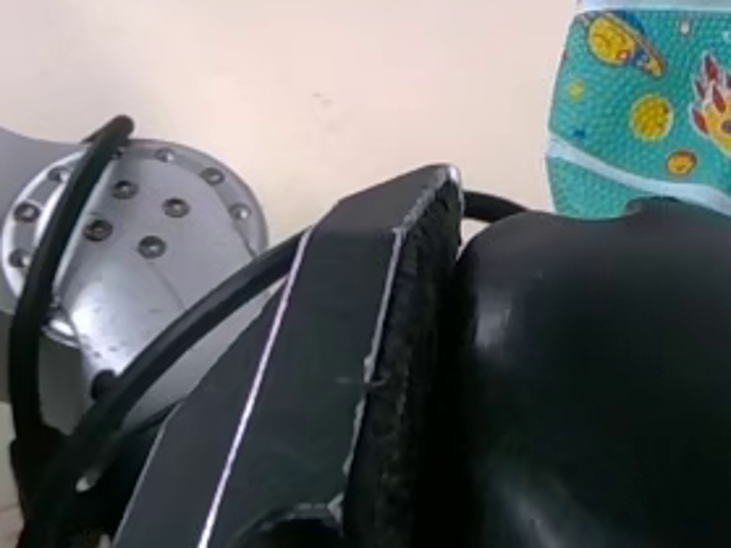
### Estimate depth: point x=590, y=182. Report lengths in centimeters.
27.6

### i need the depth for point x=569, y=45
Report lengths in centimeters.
28.3

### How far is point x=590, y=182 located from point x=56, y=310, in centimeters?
13.6

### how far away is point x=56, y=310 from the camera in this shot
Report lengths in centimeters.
23.2

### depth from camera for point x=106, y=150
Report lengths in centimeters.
25.0

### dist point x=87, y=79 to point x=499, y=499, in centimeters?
42.7

